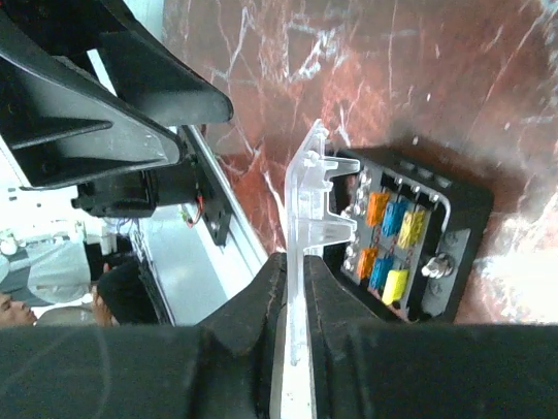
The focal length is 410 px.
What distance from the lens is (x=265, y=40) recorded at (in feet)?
1.191

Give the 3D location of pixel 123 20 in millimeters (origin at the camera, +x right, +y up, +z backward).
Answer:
(-85, 103, -224)

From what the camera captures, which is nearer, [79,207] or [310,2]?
[310,2]

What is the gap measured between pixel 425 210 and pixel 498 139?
4.6 centimetres

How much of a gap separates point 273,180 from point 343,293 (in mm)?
290

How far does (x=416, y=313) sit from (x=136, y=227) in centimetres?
96.8

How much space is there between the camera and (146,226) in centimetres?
95.5

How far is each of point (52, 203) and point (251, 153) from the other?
228mm

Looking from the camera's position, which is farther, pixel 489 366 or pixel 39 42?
pixel 39 42

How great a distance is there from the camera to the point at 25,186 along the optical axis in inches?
7.81

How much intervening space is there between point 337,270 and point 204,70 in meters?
0.350

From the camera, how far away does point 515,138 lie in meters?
0.175

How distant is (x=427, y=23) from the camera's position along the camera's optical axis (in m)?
0.208

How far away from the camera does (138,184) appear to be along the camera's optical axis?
1.636 feet

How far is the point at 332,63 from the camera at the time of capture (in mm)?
283

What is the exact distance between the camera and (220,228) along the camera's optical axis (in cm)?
49.7

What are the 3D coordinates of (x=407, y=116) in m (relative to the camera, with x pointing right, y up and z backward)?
(0.074, 0.053, -0.228)

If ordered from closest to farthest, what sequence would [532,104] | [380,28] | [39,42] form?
[532,104]
[39,42]
[380,28]

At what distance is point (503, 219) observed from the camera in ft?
0.606

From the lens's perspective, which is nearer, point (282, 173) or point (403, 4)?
point (403, 4)

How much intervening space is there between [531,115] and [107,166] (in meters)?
0.193

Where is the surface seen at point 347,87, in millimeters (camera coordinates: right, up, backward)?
(46, 83, -272)

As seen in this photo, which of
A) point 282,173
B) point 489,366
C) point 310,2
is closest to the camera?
point 489,366
